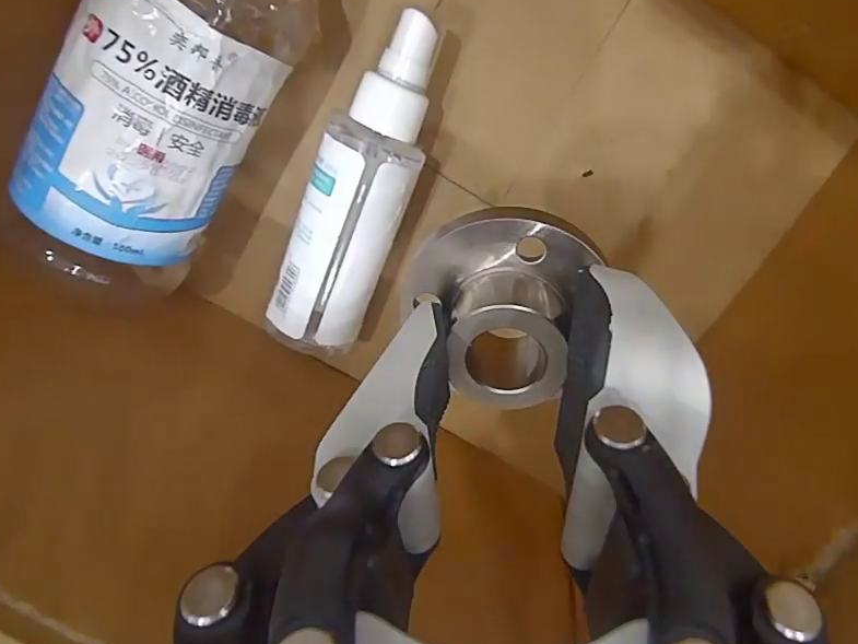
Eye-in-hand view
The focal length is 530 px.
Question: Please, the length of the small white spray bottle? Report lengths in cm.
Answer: 13.7

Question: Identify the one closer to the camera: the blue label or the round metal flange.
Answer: round metal flange

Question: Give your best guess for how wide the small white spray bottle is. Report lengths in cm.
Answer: 3.7

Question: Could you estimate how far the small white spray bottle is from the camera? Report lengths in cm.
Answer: 19.7

